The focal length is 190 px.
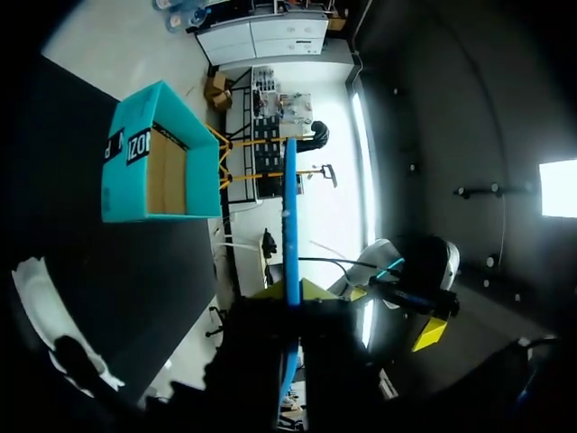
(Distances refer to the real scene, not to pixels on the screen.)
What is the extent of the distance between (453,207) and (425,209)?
0.65m

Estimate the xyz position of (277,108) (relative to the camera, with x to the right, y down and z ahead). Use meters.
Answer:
(-0.264, -1.777, 2.915)

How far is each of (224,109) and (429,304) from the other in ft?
11.15

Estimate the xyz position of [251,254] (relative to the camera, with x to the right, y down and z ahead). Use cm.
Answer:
(-71.4, 74.9, 323.3)

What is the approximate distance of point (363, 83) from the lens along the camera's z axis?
284.9 centimetres

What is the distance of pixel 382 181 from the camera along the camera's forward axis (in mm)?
3021

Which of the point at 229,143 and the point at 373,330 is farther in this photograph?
the point at 373,330

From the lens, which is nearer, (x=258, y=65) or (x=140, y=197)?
(x=140, y=197)

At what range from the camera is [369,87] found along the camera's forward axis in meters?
2.85

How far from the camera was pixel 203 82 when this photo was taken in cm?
219.5

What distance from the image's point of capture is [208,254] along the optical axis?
0.83 m

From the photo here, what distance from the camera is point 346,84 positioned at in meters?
3.11

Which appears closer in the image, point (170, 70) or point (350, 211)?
point (170, 70)

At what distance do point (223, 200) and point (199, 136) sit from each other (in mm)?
2568

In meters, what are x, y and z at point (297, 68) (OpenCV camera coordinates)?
(0.093, -2.503, 2.608)

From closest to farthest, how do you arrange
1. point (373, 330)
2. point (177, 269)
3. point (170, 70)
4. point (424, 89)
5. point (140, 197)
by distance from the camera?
point (140, 197) < point (177, 269) < point (170, 70) < point (424, 89) < point (373, 330)

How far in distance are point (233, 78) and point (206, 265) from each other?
3.33m

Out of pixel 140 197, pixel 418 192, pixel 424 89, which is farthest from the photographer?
pixel 418 192

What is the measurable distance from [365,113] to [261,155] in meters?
1.93

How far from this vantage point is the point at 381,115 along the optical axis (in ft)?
9.56

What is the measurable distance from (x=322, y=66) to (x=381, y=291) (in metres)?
3.57

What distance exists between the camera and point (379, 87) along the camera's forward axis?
2.83 meters

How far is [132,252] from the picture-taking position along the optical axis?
0.34m
